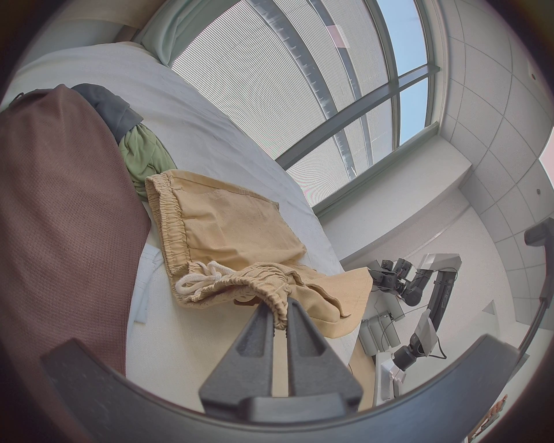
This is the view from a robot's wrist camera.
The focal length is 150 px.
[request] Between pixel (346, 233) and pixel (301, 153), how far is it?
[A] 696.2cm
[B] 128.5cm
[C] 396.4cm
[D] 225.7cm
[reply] B
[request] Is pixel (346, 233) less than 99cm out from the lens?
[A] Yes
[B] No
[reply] B
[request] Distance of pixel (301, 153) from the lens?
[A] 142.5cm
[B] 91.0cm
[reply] A
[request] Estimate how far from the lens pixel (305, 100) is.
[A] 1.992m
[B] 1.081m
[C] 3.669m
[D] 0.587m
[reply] B
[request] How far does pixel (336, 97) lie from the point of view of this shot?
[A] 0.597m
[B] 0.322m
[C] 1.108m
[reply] C
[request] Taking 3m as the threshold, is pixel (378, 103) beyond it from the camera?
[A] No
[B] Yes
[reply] A
